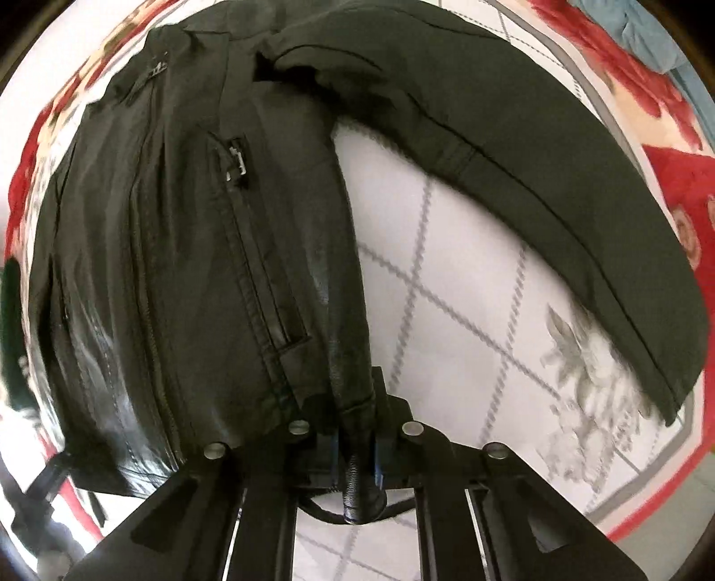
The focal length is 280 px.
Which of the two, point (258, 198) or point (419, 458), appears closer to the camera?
point (419, 458)

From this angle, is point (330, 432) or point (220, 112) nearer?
point (330, 432)

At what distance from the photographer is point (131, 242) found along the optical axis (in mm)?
109

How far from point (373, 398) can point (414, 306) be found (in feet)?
0.183

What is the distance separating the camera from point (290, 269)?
11.4 centimetres

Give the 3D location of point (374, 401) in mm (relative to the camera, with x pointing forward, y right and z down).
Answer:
(86, 7, 32)

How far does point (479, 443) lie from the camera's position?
0.412 ft

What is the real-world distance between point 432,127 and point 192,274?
0.141 metres

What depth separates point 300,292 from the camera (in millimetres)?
113

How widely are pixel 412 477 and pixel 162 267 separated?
13.9 cm

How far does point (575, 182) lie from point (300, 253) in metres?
0.160

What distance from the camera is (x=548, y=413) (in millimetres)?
122

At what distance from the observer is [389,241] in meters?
0.129

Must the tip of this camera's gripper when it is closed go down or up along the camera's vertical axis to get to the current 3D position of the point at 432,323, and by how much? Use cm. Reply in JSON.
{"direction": "up", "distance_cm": 2.7}

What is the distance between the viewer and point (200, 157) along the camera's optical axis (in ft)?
0.386

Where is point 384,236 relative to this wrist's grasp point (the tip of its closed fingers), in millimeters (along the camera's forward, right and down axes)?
(0, 13, -69)

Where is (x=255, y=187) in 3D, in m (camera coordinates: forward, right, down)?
(0.116, -0.047, -0.055)

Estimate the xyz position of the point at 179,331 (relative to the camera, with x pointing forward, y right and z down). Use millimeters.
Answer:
(112, -83, 13)

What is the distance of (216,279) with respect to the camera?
0.114 m

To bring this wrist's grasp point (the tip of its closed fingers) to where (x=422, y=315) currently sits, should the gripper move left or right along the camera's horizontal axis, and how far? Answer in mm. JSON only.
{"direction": "right", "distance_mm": 31}

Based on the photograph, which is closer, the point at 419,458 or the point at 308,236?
the point at 419,458

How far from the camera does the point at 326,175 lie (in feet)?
0.372

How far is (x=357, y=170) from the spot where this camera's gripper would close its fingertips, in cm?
10.5

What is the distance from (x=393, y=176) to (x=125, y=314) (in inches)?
6.18

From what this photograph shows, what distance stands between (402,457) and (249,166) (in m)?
0.136
